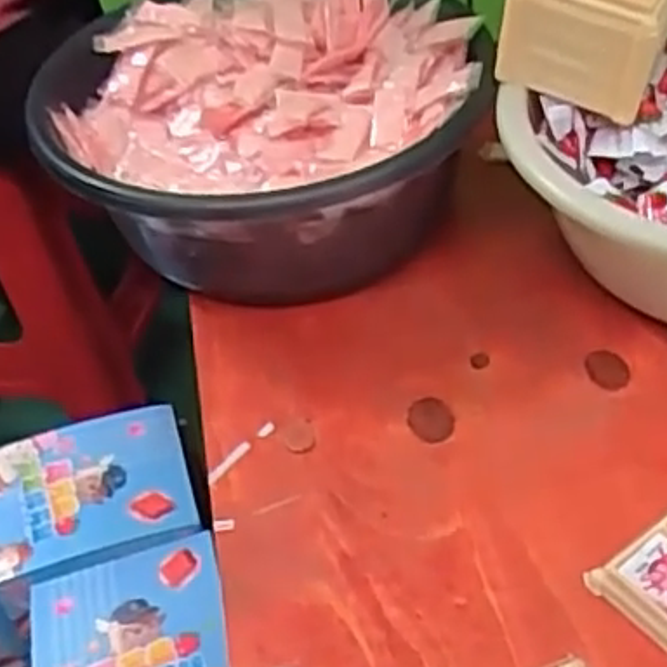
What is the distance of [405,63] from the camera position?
0.634m

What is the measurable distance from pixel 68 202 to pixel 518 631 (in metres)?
0.887

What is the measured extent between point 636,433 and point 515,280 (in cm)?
14.0

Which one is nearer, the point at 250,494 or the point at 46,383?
the point at 250,494

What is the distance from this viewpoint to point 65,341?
1355 mm

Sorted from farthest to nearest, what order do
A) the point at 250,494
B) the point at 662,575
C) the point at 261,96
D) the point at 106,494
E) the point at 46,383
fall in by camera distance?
1. the point at 46,383
2. the point at 106,494
3. the point at 261,96
4. the point at 250,494
5. the point at 662,575

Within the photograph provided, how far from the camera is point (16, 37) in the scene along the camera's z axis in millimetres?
1124

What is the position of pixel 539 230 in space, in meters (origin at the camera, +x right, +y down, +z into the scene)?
(0.129, -0.065, 0.631)

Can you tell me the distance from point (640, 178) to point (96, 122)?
1.037ft

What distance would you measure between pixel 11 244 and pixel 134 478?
1.554 ft

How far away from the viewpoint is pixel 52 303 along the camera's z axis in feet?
4.329

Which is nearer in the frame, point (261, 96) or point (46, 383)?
point (261, 96)

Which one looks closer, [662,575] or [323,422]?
[662,575]

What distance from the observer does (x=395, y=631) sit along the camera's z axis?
44.7cm

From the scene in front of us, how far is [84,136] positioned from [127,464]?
0.374 meters

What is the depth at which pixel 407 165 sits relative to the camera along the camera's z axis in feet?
1.749

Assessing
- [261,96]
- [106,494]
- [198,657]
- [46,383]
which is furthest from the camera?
[46,383]

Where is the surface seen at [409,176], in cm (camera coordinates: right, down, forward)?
(4.0, -8.1, 53.5)

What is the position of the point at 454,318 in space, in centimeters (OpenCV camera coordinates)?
(7.1, -0.8, 58.8)

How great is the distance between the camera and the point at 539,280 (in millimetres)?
600

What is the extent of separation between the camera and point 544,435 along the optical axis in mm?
515

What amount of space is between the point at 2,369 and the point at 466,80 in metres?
0.966

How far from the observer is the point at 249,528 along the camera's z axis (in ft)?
1.649
